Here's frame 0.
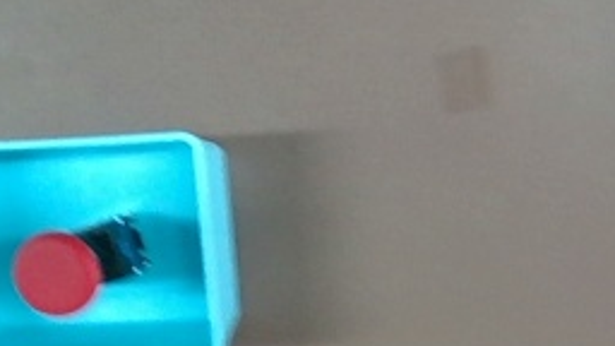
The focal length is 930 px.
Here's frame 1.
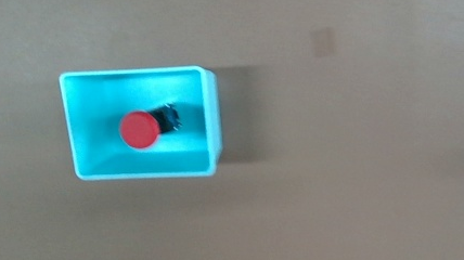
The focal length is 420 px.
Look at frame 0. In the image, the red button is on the left.
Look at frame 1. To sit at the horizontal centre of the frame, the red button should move right.
